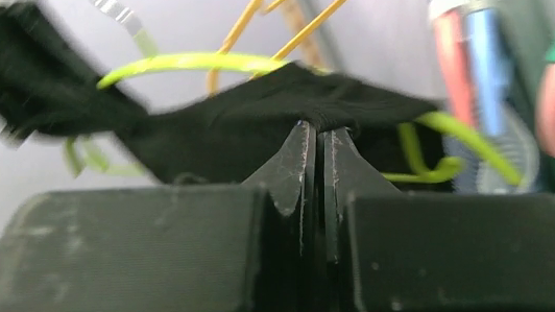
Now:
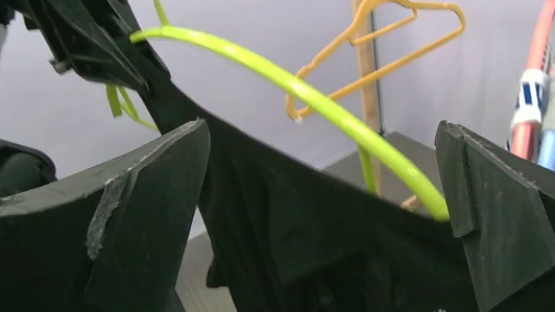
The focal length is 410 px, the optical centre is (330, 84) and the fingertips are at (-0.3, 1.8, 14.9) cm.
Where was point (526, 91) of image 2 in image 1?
out of view
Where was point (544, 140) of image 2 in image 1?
[471, 25]
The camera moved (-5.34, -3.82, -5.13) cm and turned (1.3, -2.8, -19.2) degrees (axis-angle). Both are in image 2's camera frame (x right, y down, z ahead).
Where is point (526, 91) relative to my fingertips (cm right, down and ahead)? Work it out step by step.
Same point in image 1: out of view, so can't triangulate
Estimated depth ≈ 31.5 cm
Right of the camera ≈ 15.2 cm
Down from the camera ≈ 0.6 cm
From the fingertips = (right, down, depth) - fingertips = (15.2, 0.6, 31.5) - (-0.3, 1.8, 14.9) = (15.5, -1.2, 16.6) cm
Would the fingertips close on that exact spot? no
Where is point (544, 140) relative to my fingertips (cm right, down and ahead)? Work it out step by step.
Same point in image 1: (471, 25)
Lens distortion: small
Corrected for the turn = (471, 25) rotated by (-1.3, 2.8, 19.2) degrees = (504, 87)
Parallax in y = 87 - 140 = -53 px
Pixels from centre = 87 - 84 = 3 px
Depth = (focal length * move down - pixels from centre * move ahead) / parallax = (410 * (-3.82) - 3 * (-5.13)) / (-53) = (-1566.2 - (-15.39)) / (-53) = -1550.81 / (-53) = 29.3 cm
Right of the camera ≈ 15.5 cm
Down from the camera ≈ 4.0 cm
From the fingertips = (right, down, depth) - fingertips = (15.5, 4.0, 29.3) - (-0.3, 1.8, 14.9) = (15.8, 2.2, 14.4) cm
Would the fingertips close on that exact spot? no
